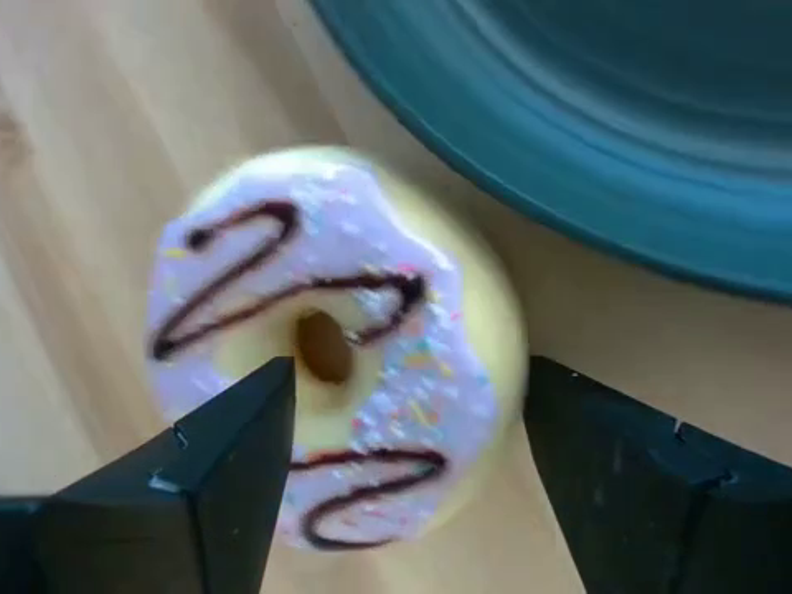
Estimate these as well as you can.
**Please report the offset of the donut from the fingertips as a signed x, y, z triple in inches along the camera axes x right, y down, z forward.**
-0.7, -0.9, -0.5

